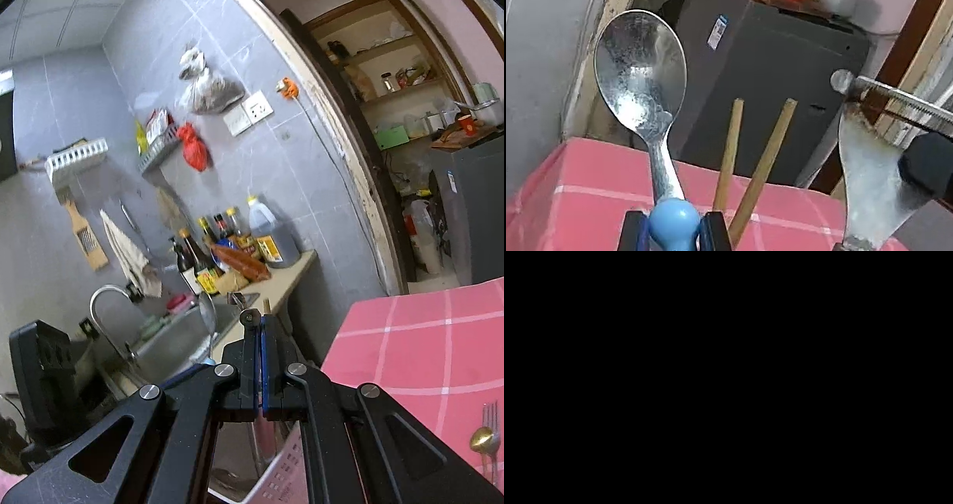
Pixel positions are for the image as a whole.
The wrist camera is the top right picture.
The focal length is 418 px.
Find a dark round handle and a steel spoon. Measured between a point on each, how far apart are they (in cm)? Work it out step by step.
Dark round handle: at (871, 180), depth ~ 13.7 cm
Steel spoon: at (642, 68), depth ~ 14.7 cm
Offset in the image plane ~ 9.1 cm
Depth offset = 14.7 - 13.7 = 1.0 cm
Total distance = sqrt(offset in the image plane**2 + depth offset**2) = sqrt(9.1**2 + 1.0**2) = 9.2 cm
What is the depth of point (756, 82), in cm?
121.5
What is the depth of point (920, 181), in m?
0.12
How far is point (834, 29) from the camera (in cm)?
119.3
